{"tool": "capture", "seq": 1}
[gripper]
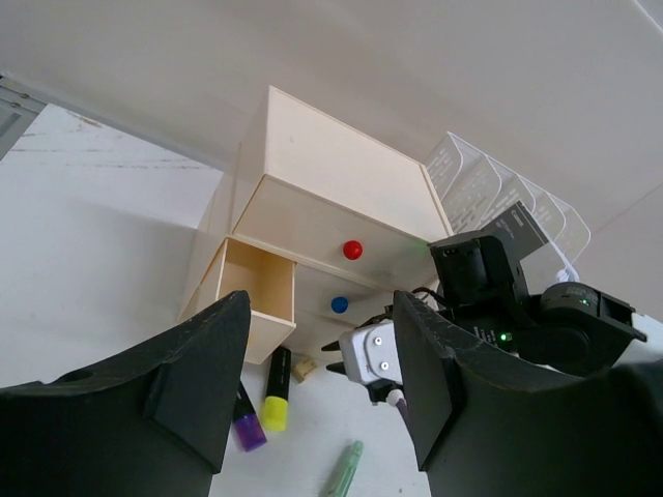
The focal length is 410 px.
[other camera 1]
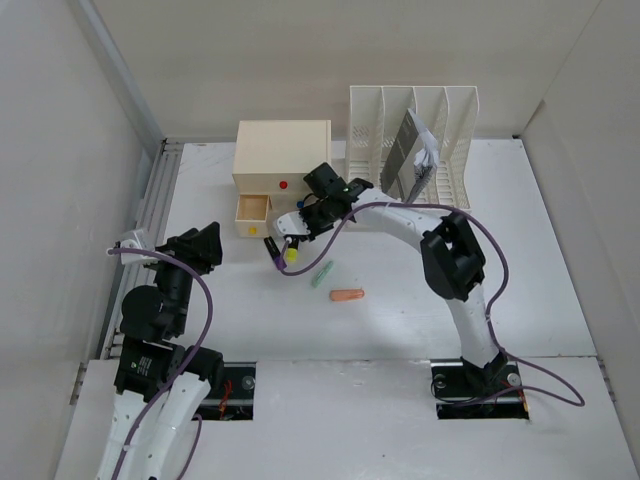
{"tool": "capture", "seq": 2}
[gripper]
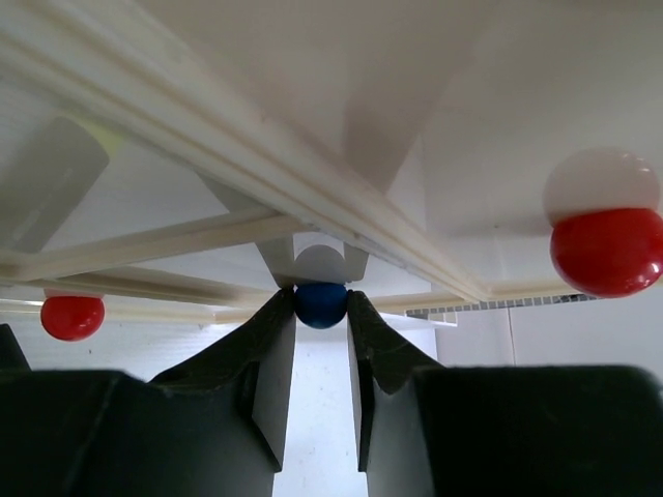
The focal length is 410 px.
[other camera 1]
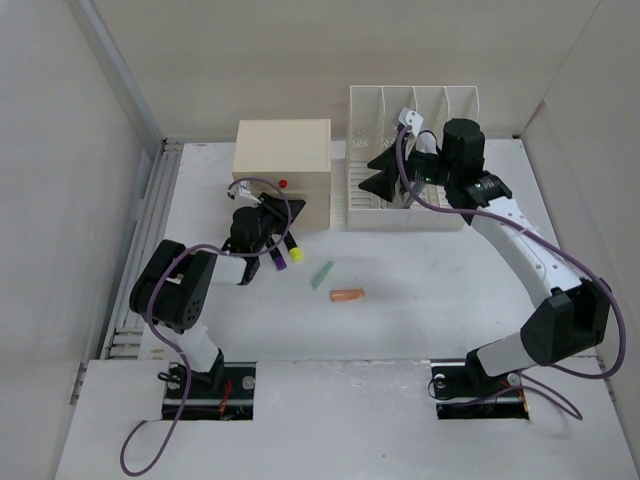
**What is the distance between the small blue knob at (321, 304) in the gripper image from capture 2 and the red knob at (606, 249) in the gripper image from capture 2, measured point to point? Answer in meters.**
About 0.085m.

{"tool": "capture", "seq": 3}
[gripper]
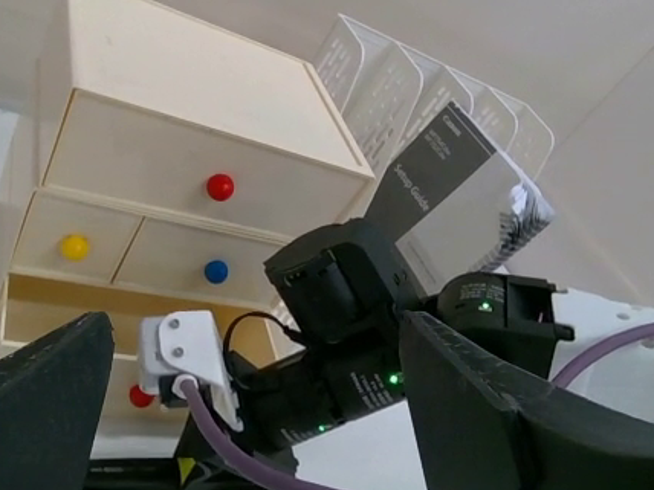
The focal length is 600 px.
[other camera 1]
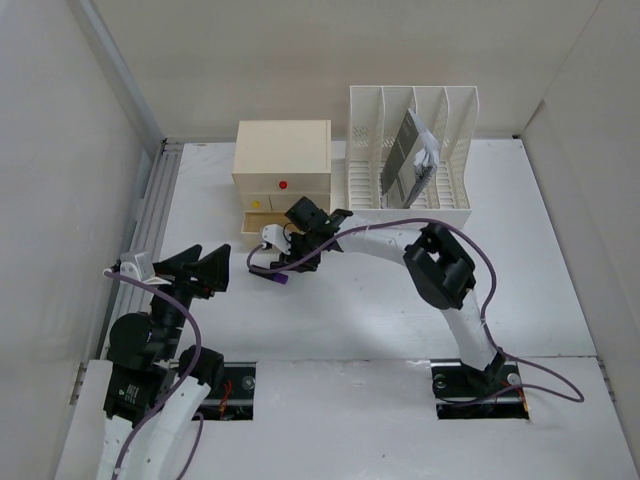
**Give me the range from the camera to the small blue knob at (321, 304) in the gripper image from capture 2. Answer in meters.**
About 0.136m.

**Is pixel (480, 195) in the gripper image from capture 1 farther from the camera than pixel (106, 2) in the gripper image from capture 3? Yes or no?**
Yes.

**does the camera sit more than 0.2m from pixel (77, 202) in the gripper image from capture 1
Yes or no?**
Yes.

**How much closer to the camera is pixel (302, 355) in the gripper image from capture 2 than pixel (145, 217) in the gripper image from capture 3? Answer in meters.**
0.062m.

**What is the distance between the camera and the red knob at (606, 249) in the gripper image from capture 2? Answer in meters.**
About 0.070m.

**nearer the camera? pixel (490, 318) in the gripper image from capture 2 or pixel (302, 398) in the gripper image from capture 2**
Pixel (302, 398) in the gripper image from capture 2.

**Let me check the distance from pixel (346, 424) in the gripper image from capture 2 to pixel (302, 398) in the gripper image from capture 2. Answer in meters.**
About 0.093m.

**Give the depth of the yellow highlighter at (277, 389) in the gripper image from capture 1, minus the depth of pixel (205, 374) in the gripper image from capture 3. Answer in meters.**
0.143m.

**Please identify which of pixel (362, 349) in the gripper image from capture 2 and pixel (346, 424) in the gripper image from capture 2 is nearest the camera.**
Pixel (362, 349) in the gripper image from capture 2.

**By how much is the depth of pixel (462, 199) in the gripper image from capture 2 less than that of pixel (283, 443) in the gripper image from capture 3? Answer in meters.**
0.309m.

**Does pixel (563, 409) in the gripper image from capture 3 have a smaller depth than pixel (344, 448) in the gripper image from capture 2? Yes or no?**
Yes.

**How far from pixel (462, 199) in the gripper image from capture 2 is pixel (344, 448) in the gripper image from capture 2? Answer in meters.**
About 0.388m.

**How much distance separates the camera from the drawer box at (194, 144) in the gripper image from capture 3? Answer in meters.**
About 0.383m.

